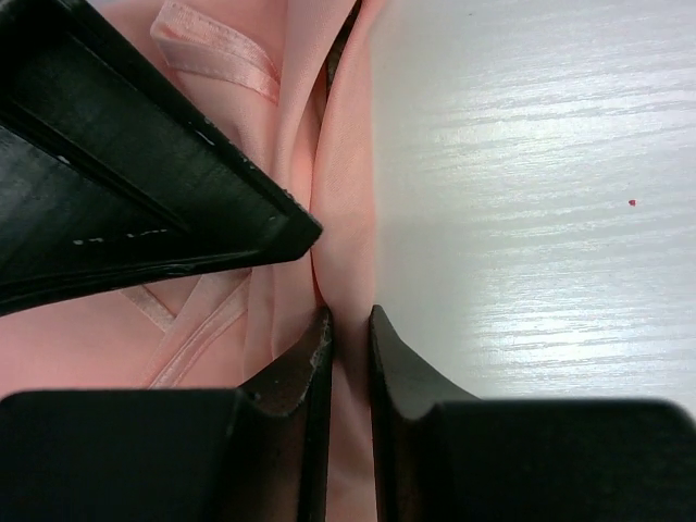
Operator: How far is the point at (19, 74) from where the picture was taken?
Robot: 76 mm
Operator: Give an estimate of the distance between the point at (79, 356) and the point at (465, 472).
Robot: 188 mm
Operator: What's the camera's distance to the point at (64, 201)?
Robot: 87 mm
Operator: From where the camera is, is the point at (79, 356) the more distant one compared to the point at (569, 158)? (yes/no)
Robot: Yes
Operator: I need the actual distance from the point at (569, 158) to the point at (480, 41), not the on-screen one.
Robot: 47 mm
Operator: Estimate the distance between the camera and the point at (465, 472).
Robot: 33 mm
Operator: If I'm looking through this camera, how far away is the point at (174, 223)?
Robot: 99 mm
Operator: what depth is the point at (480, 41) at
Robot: 135 mm
